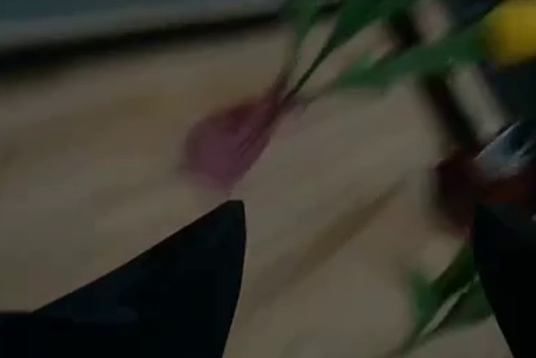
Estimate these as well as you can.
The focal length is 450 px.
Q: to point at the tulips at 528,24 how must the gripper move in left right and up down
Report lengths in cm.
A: right: 11.3 centimetres, then up: 3.3 centimetres
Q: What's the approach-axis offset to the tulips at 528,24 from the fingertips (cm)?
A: 17.9 centimetres
